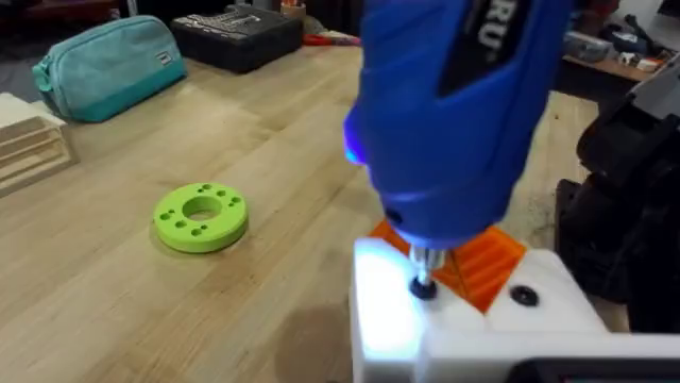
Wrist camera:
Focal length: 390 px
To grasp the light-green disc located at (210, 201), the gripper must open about 8.6 cm.
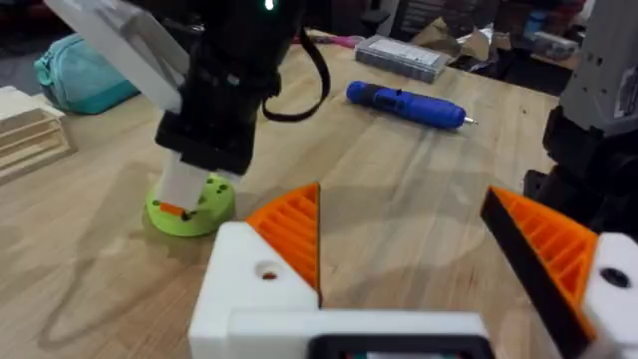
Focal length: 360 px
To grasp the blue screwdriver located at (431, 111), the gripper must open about 4.4 cm.
